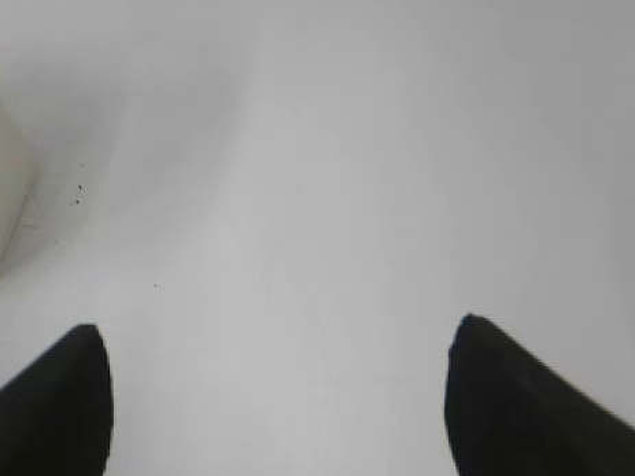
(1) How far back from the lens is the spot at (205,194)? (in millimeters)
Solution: Roughly 370 mm from the viewpoint.
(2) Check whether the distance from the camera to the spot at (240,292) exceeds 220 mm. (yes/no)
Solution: yes
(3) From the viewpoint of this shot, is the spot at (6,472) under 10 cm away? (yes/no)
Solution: yes
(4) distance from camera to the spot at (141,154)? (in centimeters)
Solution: 38.9 cm from the camera.
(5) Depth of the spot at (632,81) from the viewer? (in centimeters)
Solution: The camera is 42.2 cm from the spot at (632,81).
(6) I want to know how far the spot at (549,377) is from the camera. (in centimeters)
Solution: About 9.8 cm from the camera.
